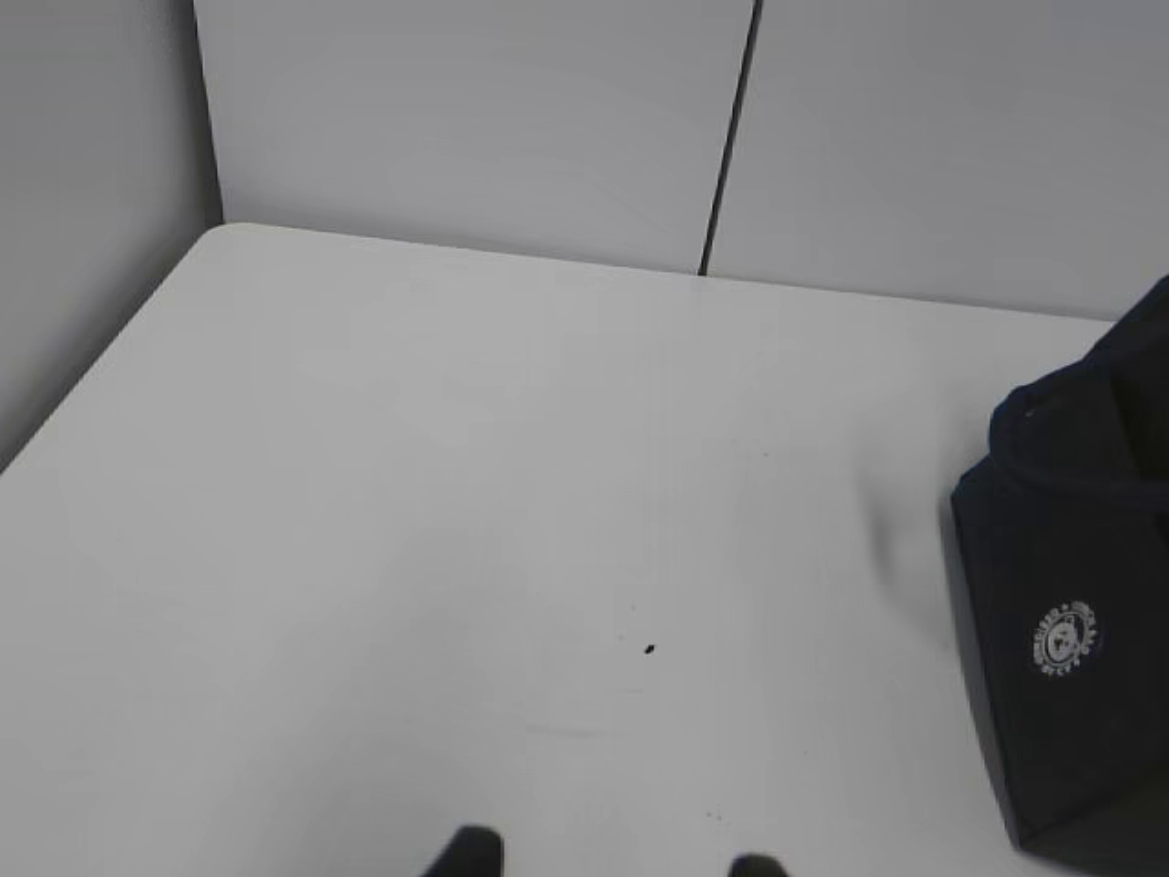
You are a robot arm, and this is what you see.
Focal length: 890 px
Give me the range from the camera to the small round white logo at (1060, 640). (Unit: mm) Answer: 335 mm
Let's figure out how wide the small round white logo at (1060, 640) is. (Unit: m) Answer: 0.022 m
